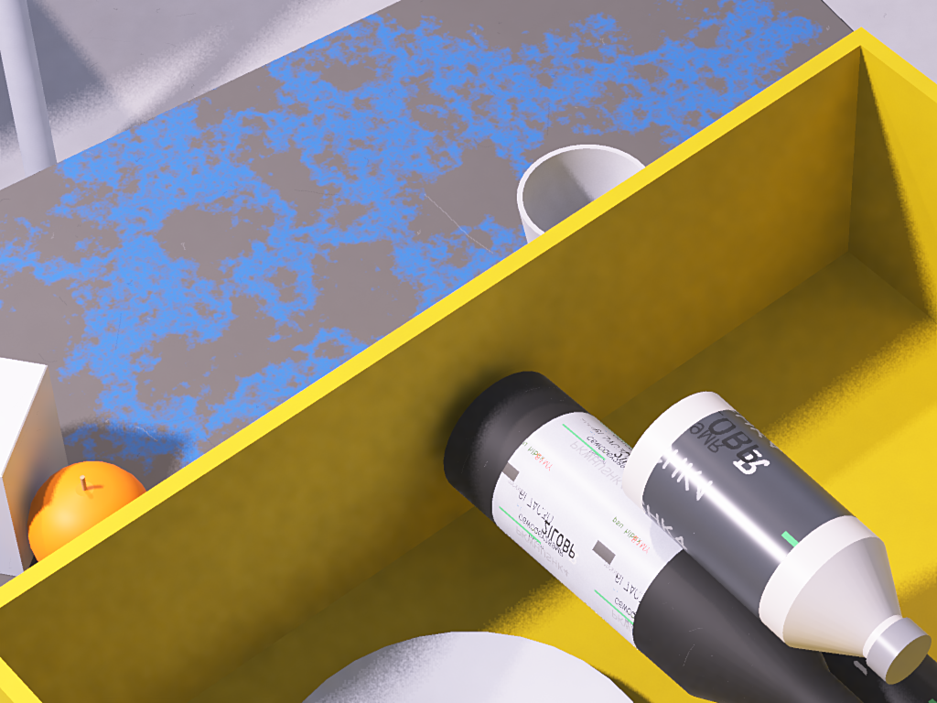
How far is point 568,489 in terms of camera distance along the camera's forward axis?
1.805m

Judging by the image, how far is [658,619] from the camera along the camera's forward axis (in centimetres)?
176.1

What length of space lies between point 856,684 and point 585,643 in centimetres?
16.4

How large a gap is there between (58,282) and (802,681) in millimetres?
552

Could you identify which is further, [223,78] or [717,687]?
[223,78]

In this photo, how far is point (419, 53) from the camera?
2.165m

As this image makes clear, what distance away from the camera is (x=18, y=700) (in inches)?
65.54

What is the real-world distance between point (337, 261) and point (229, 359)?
0.093 meters

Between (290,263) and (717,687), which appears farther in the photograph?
(290,263)

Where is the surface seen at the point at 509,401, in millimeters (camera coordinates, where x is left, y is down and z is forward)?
(-21, 26, 1843)

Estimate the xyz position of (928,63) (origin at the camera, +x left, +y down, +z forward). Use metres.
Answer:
(-0.399, -0.250, 3.095)

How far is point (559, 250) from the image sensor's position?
1840 millimetres

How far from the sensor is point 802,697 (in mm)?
1731

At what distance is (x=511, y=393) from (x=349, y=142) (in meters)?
0.323

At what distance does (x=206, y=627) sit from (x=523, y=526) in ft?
0.562

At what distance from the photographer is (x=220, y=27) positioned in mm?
3159

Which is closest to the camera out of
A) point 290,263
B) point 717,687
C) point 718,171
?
point 717,687

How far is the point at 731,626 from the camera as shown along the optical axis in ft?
5.716

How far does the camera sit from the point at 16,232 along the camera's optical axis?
6.839 feet

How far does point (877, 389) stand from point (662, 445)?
284 mm

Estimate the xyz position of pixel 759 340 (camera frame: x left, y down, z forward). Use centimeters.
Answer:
(-16.4, -0.6, 200.5)

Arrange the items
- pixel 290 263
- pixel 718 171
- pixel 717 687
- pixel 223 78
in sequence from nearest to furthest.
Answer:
pixel 717 687
pixel 718 171
pixel 290 263
pixel 223 78
